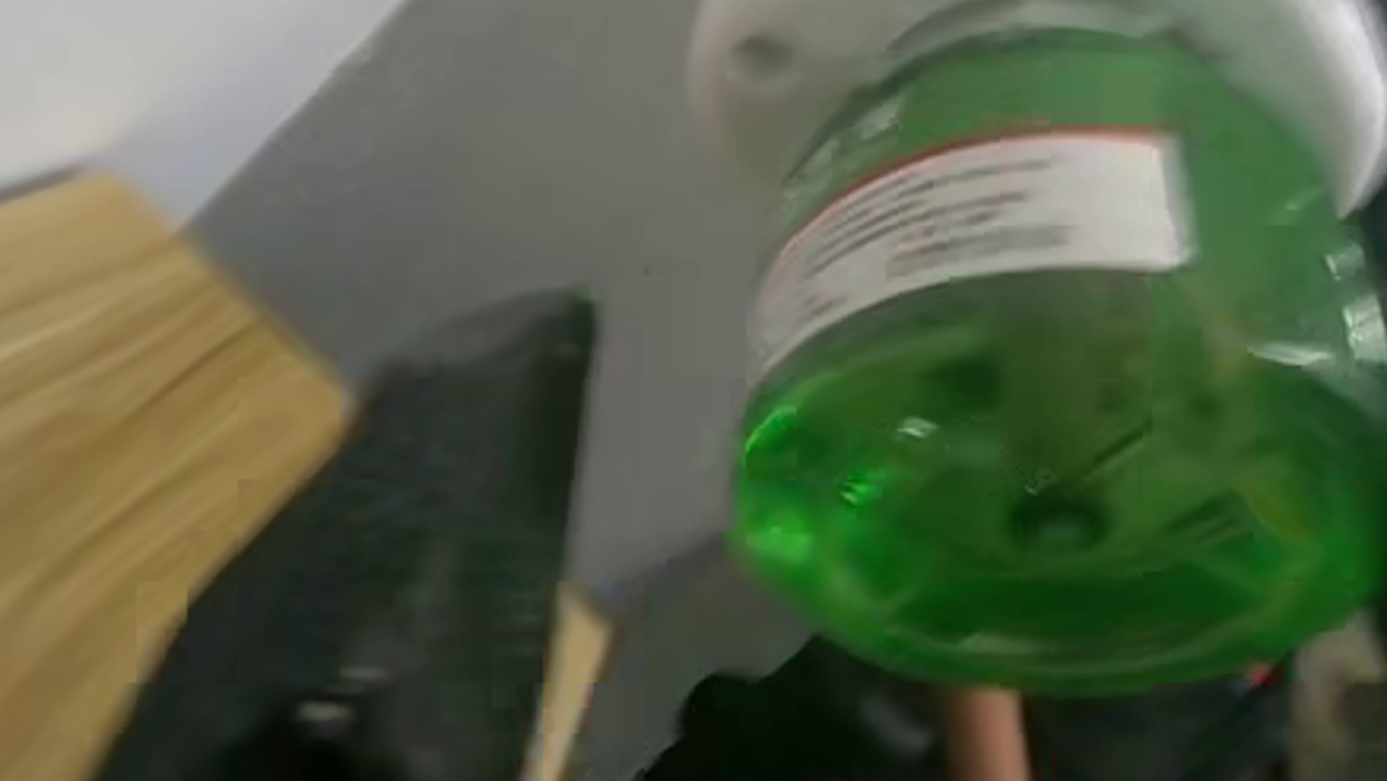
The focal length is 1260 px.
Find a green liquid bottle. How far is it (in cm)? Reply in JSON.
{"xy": [1077, 439], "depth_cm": 7.8}
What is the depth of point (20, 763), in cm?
30.9
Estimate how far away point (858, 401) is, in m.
0.079
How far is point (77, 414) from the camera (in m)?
0.405
